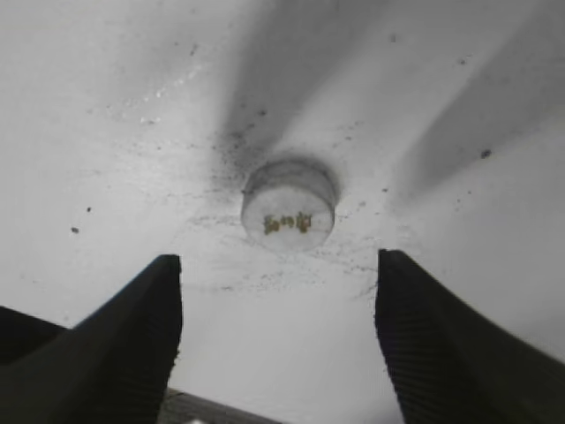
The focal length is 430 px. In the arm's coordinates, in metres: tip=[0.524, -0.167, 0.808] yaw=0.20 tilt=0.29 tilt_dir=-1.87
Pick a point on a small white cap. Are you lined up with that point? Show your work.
Small white cap: pixel (290, 204)
Going straight down, the gripper lands at: (288, 237)
Error right in the picture ≈ 0.000 m
Error up in the picture ≈ 0.014 m
Picture right, in the arm's axes = (cos(yaw), sin(yaw)) = (cos(0.20), sin(0.20)) = (0.980, 0.199)
Picture up, in the arm's axes = (-sin(yaw), cos(yaw)) = (-0.199, 0.980)
Move = error right · picture right + error up · picture up = 0.000 · (0.980, 0.199) + 0.014 · (-0.199, 0.980) = (-0.003, 0.014) m
Target = tip + move = (0.524, -0.167) + (-0.003, 0.014) = (0.521, -0.153) m
Distance to move = √((-0.003)² + 0.014²) = 0.014 m
Lined up (within 0.02 m)? 0.014 < 0.02, so yes
